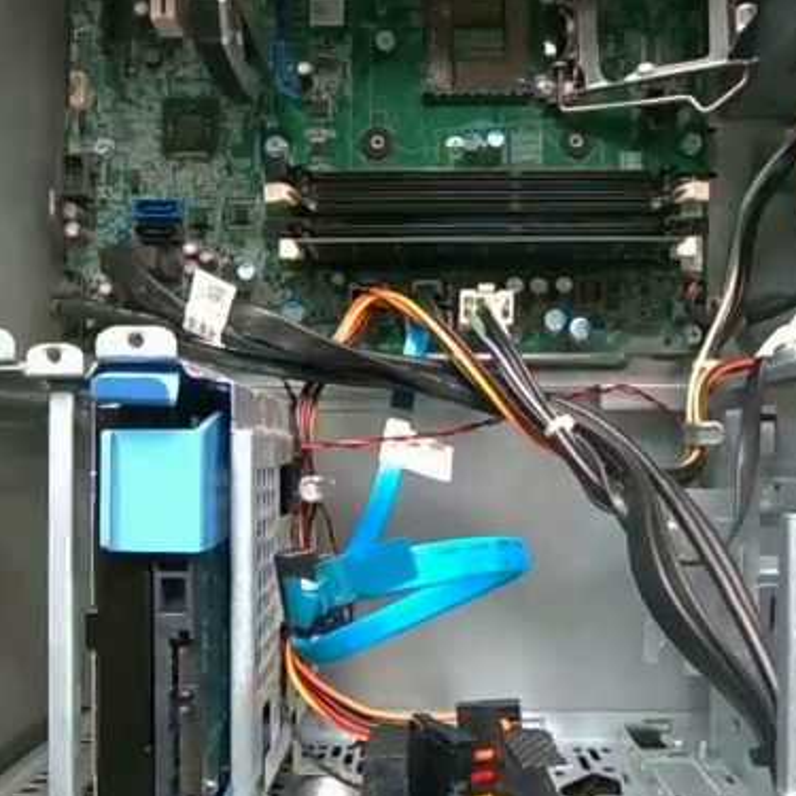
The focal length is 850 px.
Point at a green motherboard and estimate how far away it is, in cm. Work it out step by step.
Location: (395, 126)
Edge pixels: (68, 141), (710, 141)
Size in the image = 710 - 68 = 642 px
True size ≈ 24.2 cm
Distance = focal length * true size / size in the image = 850 * 24.2 / 642 = 32.0 cm
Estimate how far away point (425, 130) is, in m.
0.318
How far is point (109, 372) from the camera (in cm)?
18.0
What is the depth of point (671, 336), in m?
0.315
